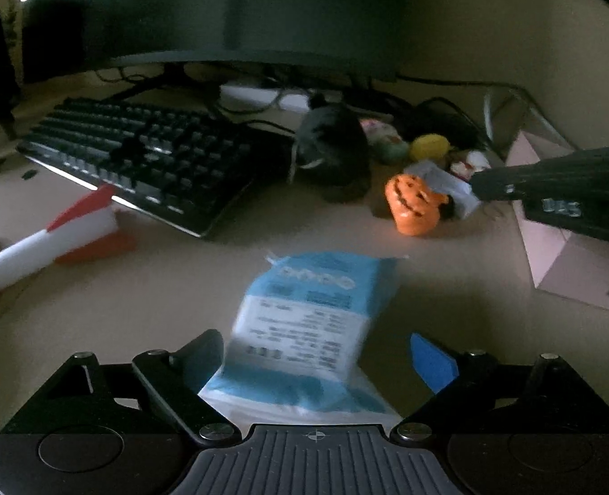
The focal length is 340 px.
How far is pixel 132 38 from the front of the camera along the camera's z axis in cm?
37.8

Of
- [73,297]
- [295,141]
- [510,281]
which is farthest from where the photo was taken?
[295,141]

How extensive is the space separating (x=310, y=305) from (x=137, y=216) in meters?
0.198

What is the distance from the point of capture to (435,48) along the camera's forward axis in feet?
1.276

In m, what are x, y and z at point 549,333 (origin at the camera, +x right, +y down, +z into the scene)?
(0.183, 0.064, 0.196)

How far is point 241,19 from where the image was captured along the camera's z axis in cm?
33.2

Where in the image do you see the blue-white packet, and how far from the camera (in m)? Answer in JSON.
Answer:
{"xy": [310, 316], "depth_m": 0.152}

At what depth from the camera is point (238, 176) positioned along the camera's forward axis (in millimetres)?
265

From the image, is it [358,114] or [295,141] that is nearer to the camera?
[295,141]

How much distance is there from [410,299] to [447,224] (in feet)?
0.335

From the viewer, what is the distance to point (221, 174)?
10.19 inches

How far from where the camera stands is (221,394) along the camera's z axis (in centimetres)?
13.7

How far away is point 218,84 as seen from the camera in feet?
1.631

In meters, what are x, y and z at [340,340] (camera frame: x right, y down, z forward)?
(0.016, 0.041, 0.144)

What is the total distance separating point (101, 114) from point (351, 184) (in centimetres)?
33.5

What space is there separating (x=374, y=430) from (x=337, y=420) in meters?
0.068

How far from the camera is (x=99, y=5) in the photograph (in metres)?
0.351

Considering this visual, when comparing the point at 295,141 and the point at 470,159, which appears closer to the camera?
the point at 295,141
